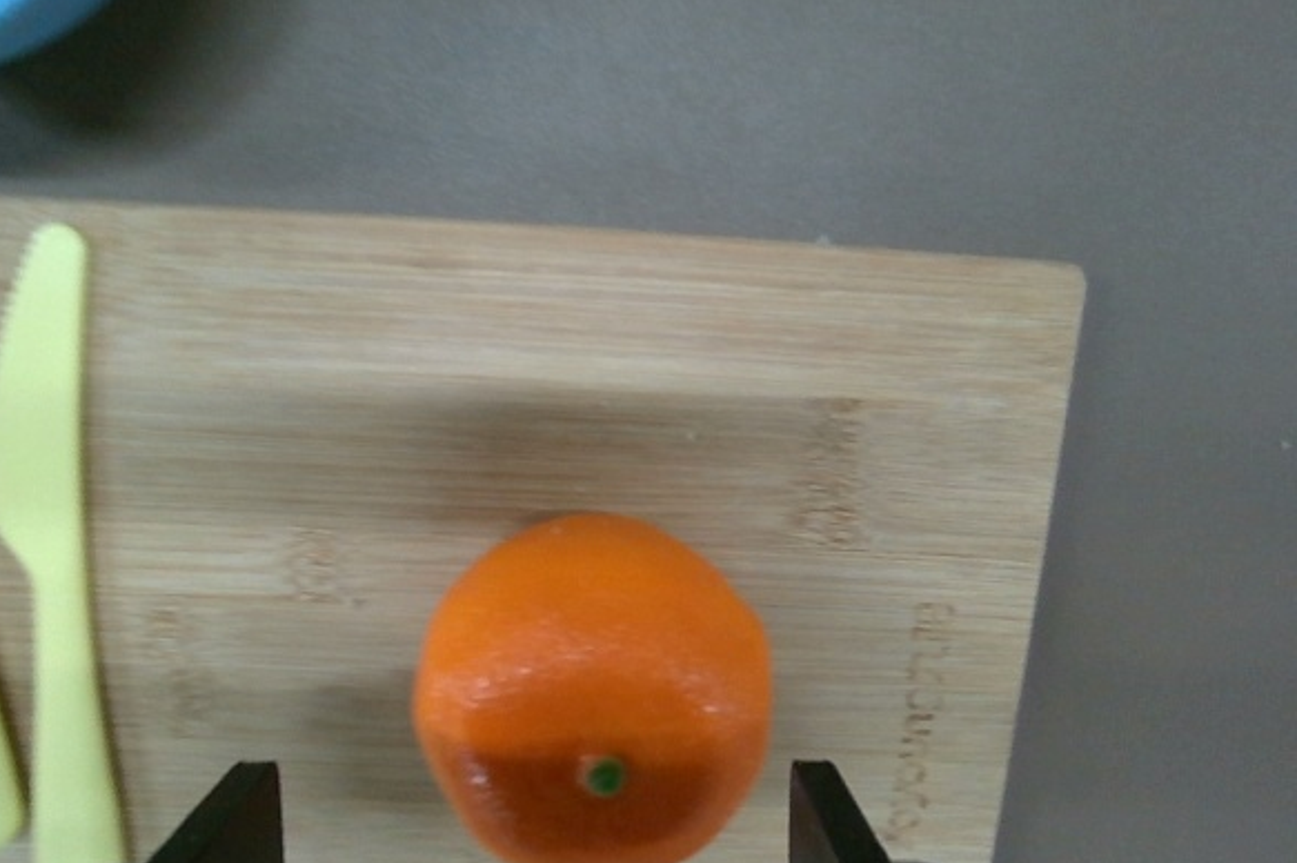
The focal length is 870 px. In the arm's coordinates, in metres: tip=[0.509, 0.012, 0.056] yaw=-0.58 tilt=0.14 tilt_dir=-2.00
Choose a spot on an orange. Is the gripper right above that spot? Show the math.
Orange: pixel (592, 701)
Where the gripper would land: (538, 780)
Offset right in the picture ≈ 0.011 m
Offset up in the picture ≈ 0.018 m
Picture right, in the arm's axes = (cos(yaw), sin(yaw)) = (cos(-0.58), sin(-0.58)) = (0.836, -0.548)
Picture up, in the arm's axes = (-sin(yaw), cos(yaw)) = (0.548, 0.836)
Move = offset right × picture right + offset up × picture up = 0.011 × (0.836, -0.548) + 0.018 × (0.548, 0.836) = (0.019, 0.009) m
Target = tip + move = (0.509, 0.012) + (0.019, 0.009) = (0.528, 0.021) m
Distance to move = √(0.019² + 0.009²) = 0.021 m
Lined up (within 0.02 m)? 0.021 ≥ 0.02, so no
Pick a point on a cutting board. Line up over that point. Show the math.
Cutting board: pixel (334, 401)
Where the gripper would land: (538, 780)
Offset right in the picture ≈ -0.046 m
Offset up in the picture ≈ 0.065 m
Picture right, in the arm's axes = (cos(yaw), sin(yaw)) = (cos(-0.58), sin(-0.58)) = (0.836, -0.548)
Picture up, in the arm's axes = (-sin(yaw), cos(yaw)) = (0.548, 0.836)
Move = offset right × picture right + offset up × picture up = -0.046 × (0.836, -0.548) + 0.065 × (0.548, 0.836) = (-0.003, 0.080) m
Target = tip + move = (0.509, 0.012) + (-0.003, 0.080) = (0.506, 0.092) m
Distance to move = √((-0.003)² + 0.080²) = 0.080 m
Lined up already (within 0.02 m)? 0.080 ≥ 0.02, so no
